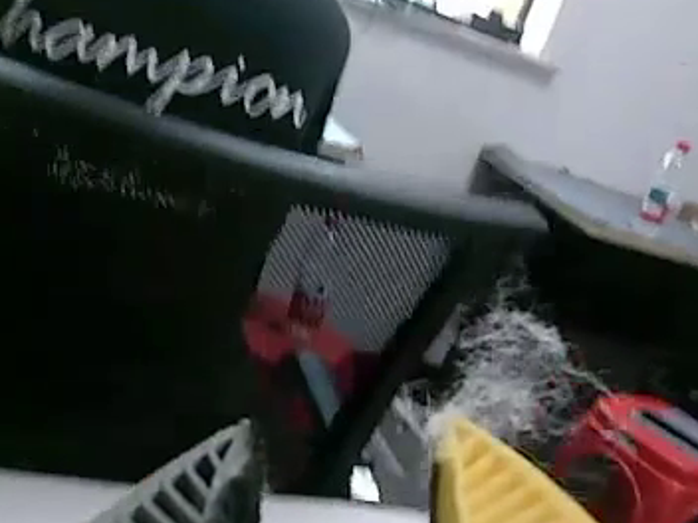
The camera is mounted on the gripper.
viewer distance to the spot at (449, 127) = 2.4 m
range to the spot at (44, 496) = 0.5 m
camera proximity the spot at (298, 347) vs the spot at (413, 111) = the spot at (298, 347)
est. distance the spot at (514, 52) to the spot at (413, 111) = 0.3 m
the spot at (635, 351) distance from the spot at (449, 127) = 0.8 m
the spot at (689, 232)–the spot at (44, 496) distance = 2.1 m
